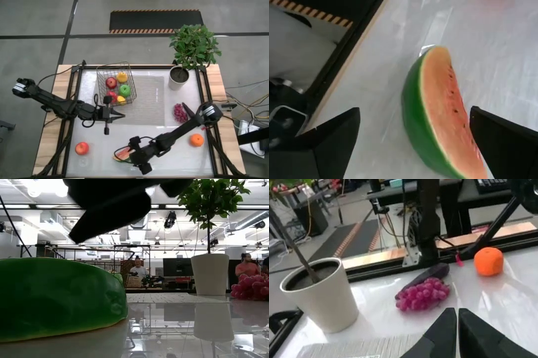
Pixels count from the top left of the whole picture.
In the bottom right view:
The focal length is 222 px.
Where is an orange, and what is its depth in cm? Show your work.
Position in the image: (489, 261)
Edge pixels: (489, 246), (489, 276)
Span in the image = 276 - 246 = 30 px
Actual span: about 7.1 cm
Distance = focal length * actual span / span in the image = 222 * 7.1 / 30 = 52.5 cm
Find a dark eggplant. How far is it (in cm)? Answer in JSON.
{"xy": [429, 275], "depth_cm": 54.9}
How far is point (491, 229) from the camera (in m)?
0.582
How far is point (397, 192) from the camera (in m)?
0.981
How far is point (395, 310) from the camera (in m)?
0.525
